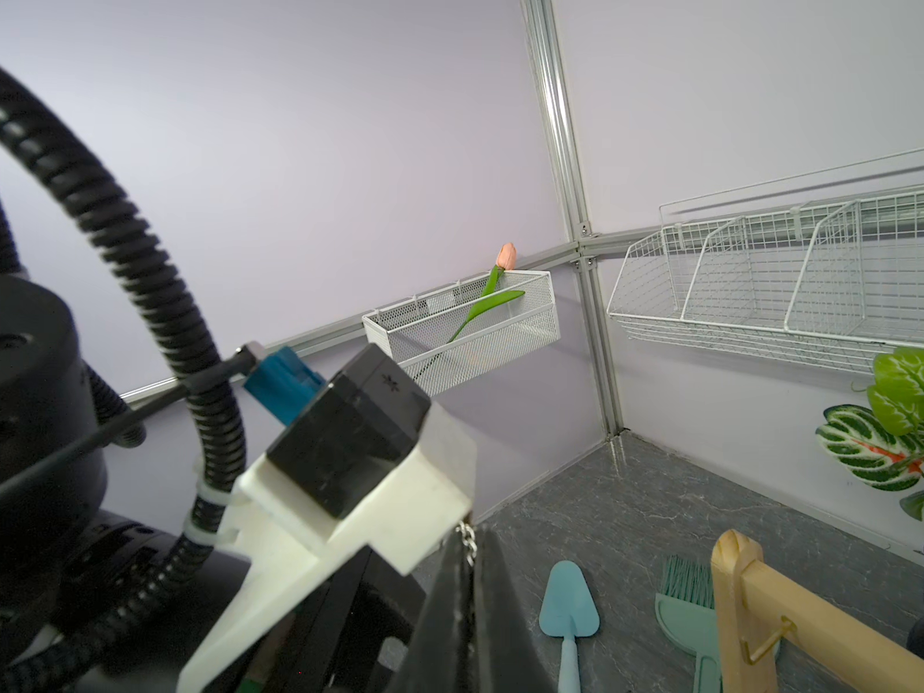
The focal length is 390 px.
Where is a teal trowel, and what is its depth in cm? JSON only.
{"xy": [569, 614], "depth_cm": 48.4}
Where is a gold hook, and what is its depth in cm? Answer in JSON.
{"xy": [788, 626], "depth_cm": 18.2}
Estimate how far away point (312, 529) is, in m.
0.09
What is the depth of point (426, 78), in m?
0.63
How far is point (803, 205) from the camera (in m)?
0.45
